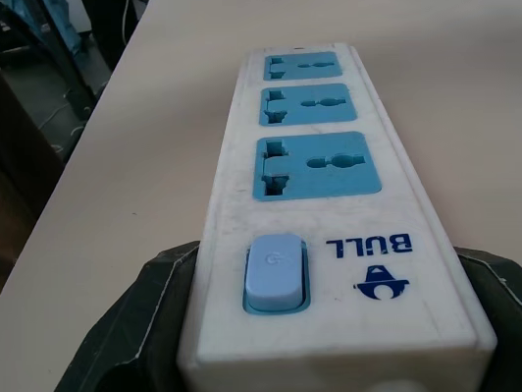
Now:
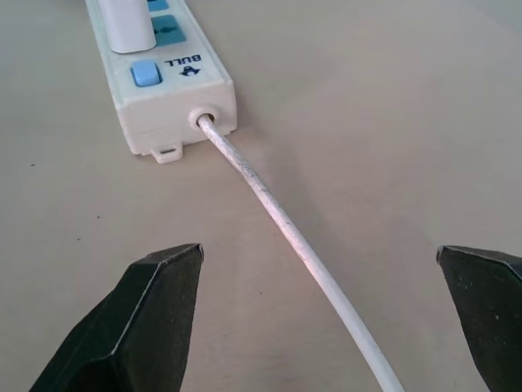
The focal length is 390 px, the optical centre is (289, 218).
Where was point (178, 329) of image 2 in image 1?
on the gripper
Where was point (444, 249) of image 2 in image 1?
on the gripper
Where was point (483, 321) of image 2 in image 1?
on the gripper
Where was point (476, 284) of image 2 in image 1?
on the gripper
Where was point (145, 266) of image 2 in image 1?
on the gripper
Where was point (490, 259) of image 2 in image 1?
on the gripper
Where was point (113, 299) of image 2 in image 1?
on the gripper
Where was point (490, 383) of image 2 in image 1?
on the gripper
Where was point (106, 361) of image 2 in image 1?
on the gripper
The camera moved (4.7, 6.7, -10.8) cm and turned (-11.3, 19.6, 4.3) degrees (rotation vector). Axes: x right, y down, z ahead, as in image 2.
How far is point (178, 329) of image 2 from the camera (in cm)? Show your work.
In image 1: it moves with the camera, so can't triangulate
Depth ≈ 8.3 cm
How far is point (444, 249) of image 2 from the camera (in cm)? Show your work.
In image 1: it moves with the camera, so can't triangulate
Depth ≈ 10.2 cm
